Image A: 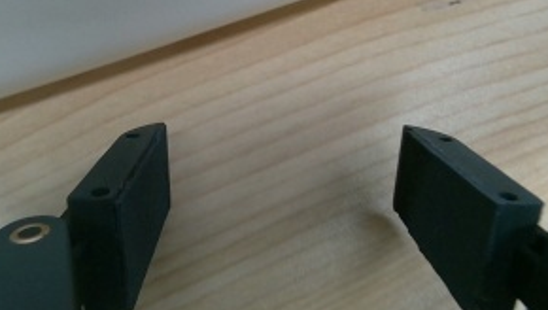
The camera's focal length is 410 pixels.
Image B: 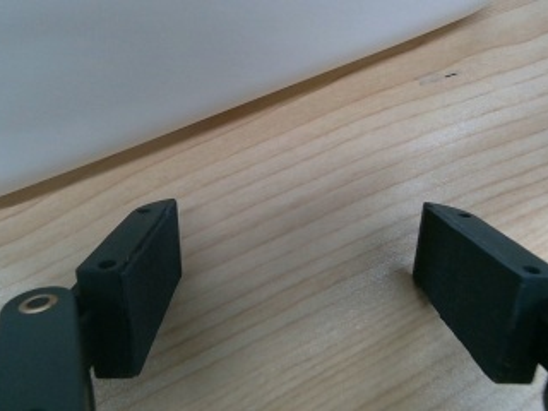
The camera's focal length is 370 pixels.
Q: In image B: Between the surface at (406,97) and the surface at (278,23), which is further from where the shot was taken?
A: The surface at (406,97)
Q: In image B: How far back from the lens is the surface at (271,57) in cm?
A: 11.3 centimeters
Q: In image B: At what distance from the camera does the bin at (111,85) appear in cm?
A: 9.3 centimeters
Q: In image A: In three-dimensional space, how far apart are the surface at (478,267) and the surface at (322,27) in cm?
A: 9.5 centimeters
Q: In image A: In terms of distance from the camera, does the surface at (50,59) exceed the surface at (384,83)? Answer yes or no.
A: No
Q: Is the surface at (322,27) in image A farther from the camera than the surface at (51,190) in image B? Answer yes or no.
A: Yes
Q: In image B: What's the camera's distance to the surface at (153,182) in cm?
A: 12.1 centimeters
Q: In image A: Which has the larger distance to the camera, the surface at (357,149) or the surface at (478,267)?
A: The surface at (357,149)
